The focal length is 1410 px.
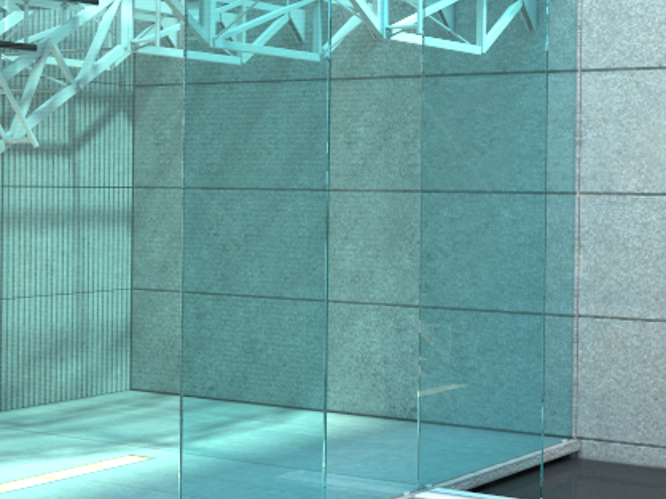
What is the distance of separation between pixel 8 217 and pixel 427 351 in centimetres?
146

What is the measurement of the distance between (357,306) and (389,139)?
0.45 meters

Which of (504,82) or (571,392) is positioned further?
(571,392)

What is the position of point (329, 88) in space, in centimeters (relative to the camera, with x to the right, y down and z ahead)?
(-1, -32, 284)

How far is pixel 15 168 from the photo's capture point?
106 inches

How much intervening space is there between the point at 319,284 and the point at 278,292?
0.11m

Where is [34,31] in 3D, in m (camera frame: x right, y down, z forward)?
(-0.56, -0.41, 2.72)

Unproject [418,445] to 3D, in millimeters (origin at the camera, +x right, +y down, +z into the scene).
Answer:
(233, 531, 3859)

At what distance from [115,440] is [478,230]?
47.9 inches

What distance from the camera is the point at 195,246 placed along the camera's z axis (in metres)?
3.05

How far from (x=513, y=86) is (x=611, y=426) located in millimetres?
1417

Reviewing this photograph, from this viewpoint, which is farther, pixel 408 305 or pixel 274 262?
pixel 408 305

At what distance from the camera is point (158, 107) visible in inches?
118

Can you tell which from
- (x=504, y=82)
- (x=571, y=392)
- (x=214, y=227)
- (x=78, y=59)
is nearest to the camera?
(x=78, y=59)

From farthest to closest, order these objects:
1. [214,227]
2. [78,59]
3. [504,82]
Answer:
[504,82]
[214,227]
[78,59]

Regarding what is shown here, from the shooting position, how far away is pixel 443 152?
12.4 ft

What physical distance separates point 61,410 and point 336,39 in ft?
3.91

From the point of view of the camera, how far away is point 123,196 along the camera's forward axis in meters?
2.93

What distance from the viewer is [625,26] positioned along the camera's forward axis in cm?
447

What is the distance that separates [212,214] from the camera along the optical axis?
302cm

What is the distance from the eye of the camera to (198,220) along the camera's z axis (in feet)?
9.99

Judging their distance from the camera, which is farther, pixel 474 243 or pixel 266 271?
pixel 474 243

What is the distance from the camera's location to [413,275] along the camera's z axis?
3.81 metres
